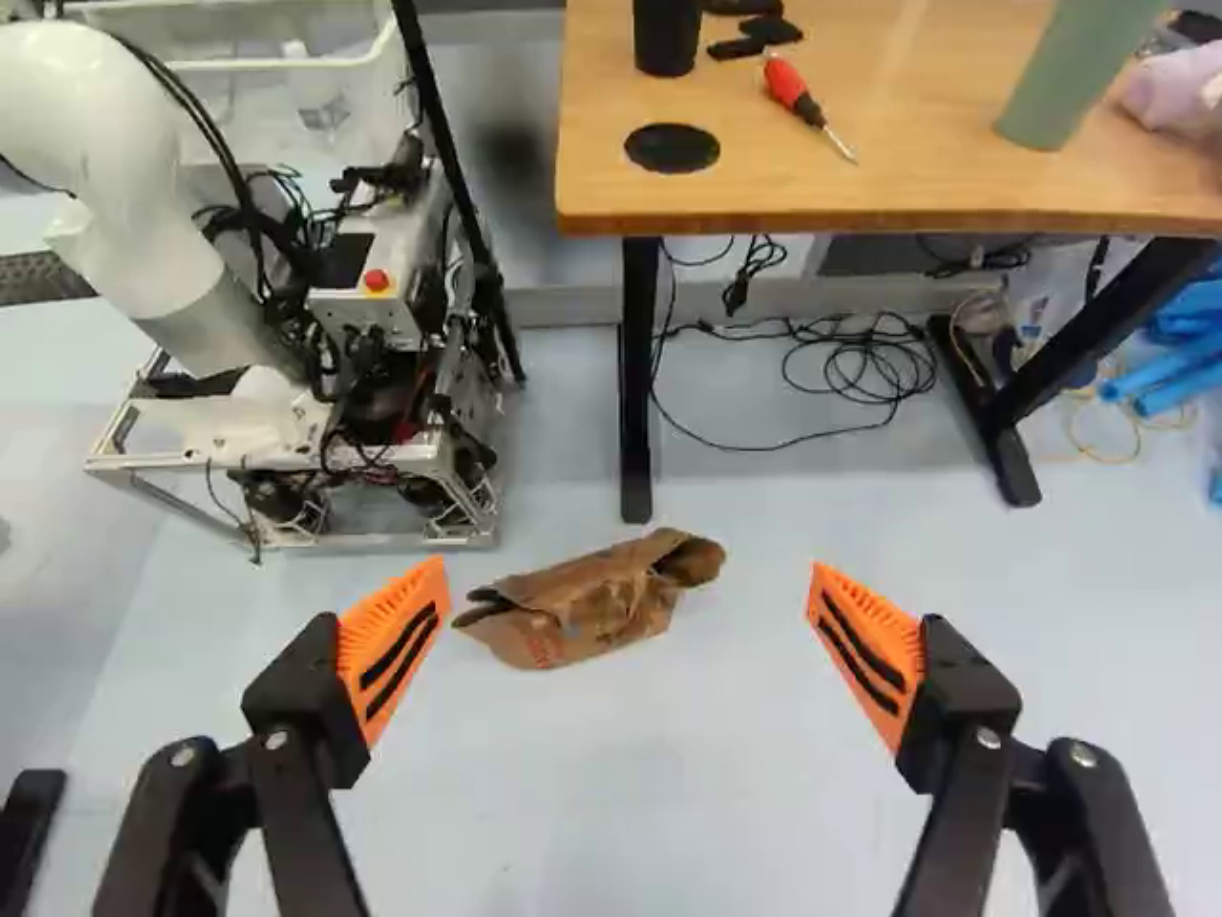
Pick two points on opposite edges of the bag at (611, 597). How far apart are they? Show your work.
Physical span ≈ 37.2 cm
Endpoints: (477, 639), (722, 564)
Span in pixels = √((722 - 477)² + (639 - 564)²) = 256 px
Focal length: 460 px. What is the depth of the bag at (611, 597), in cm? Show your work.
Depth = focal length · physical span / span in pixels = 460 · 37.2 / 256 = 66.8 cm
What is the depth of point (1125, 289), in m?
0.759
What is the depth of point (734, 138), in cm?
45.0
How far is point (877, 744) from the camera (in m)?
0.813
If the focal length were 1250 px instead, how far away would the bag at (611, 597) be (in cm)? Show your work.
Depth = focal length · physical span / span in pixels = 1250 · 37.2 / 256 = 181.6 cm
